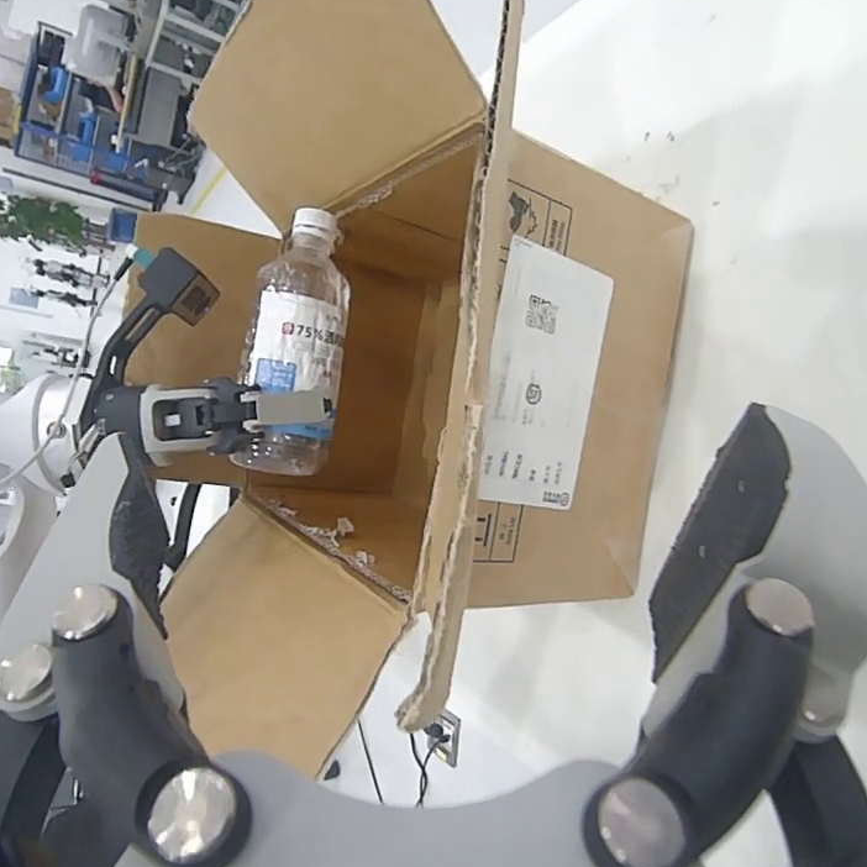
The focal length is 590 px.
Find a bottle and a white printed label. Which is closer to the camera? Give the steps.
Bottle: at (301, 303), depth ~ 38.6 cm
White printed label: at (555, 303), depth ~ 29.8 cm
Compare the depths: 29.8 < 38.6
Answer: white printed label
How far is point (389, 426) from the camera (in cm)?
59.3
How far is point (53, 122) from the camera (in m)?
5.190
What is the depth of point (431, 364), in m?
0.585
